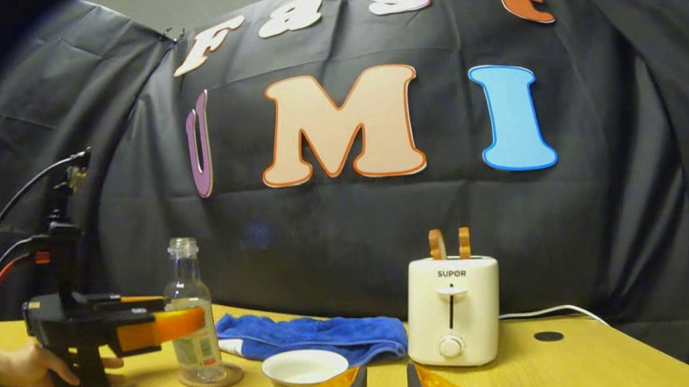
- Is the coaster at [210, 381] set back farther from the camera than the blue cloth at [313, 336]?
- No
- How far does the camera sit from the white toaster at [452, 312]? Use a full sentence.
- The distance from the camera to the white toaster at [452, 312] is 0.304 m.
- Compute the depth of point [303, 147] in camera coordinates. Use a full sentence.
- Point [303, 147] has a depth from the camera of 0.665 m.
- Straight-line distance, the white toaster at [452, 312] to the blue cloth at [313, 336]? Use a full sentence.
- The white toaster at [452, 312] and the blue cloth at [313, 336] sit about 0.229 m from each other.
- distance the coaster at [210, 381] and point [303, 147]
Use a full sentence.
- Measured in 3D, the distance from the coaster at [210, 381] to point [303, 147] is 0.551 m.
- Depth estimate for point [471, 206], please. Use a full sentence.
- Along the camera's viewing axis, point [471, 206] is 0.529 m out.
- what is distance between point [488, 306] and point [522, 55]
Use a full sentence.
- Taking depth into account, point [488, 306] and point [522, 55] are 0.651 m apart.
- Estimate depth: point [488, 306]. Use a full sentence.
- In this image, the depth of point [488, 306] is roughly 0.293 m.
